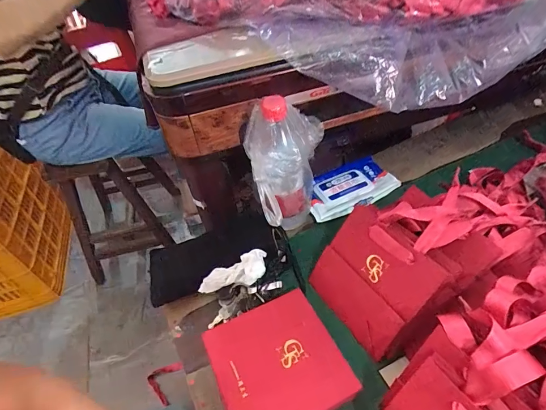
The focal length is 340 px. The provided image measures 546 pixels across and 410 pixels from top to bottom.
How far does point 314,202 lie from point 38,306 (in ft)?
3.239

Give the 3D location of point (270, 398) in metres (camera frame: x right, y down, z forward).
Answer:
(-0.003, 0.210, 0.372)

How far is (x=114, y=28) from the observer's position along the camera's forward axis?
54.41 inches

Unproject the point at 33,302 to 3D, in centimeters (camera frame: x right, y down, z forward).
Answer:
(-73.1, 29.6, 104.3)

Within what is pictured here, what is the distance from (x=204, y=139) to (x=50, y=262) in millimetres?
950

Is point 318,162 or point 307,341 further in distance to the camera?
point 318,162

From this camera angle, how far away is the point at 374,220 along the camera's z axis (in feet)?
1.422

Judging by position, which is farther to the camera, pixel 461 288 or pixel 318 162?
pixel 318 162

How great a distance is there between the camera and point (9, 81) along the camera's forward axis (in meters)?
0.711

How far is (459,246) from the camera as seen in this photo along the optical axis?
1.287 ft

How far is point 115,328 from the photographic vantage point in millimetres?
1011

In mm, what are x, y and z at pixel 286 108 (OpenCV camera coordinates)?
(16, -118, 418)

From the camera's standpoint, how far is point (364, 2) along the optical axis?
0.435m

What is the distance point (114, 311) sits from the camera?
1045 millimetres

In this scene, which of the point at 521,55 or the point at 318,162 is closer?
the point at 521,55

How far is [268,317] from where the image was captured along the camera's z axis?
0.432 meters

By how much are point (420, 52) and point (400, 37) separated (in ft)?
0.115

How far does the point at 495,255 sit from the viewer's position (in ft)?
1.261

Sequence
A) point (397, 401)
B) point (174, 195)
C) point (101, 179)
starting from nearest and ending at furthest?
point (397, 401) < point (101, 179) < point (174, 195)

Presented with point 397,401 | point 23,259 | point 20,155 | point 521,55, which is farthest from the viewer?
point 23,259

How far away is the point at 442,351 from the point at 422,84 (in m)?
0.304

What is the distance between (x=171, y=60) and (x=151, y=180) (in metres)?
0.833

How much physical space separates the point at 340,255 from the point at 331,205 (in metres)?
0.131
